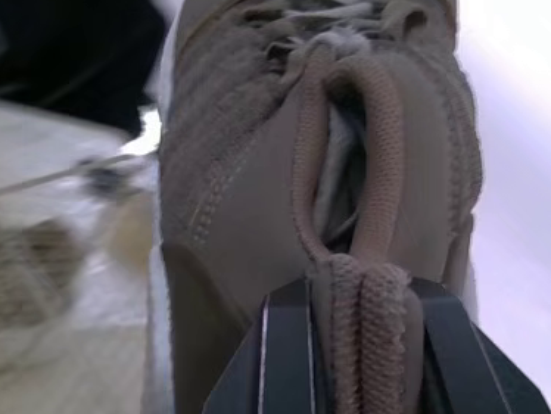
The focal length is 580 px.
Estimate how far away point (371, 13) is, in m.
0.144
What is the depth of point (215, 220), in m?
0.110
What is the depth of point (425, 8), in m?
0.146
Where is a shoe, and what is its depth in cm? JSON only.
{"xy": [320, 148], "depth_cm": 10.7}
